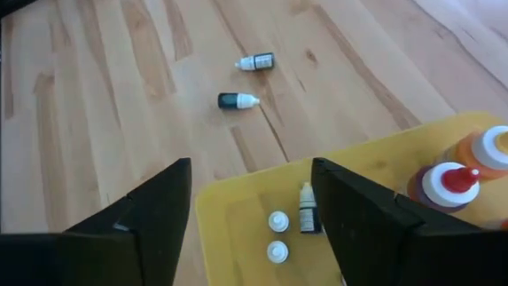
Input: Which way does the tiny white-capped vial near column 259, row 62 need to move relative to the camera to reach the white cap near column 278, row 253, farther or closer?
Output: closer
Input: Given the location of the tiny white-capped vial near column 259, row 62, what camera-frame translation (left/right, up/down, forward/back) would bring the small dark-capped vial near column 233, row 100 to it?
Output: 1.2 inches right / 1.9 inches up / 0.5 inches forward
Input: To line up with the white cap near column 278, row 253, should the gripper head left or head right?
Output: right
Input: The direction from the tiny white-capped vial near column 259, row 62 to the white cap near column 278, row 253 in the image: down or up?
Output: down
